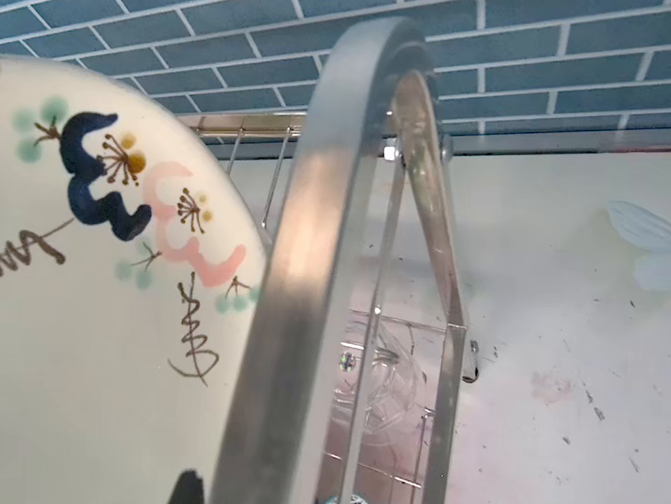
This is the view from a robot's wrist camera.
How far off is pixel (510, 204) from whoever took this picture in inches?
20.6 inches

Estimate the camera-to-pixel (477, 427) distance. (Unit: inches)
17.8 inches

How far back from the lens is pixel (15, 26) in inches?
19.8 inches

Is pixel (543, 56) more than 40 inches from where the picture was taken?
nope

